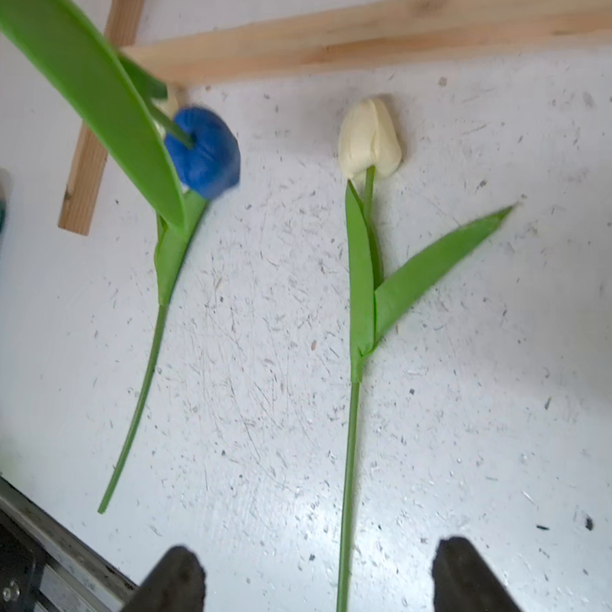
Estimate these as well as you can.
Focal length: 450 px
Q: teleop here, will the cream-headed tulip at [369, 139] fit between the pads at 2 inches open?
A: yes
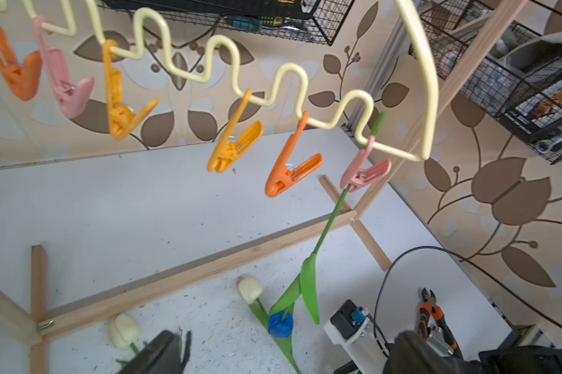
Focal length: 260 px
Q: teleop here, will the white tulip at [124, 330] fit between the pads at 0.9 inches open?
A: no
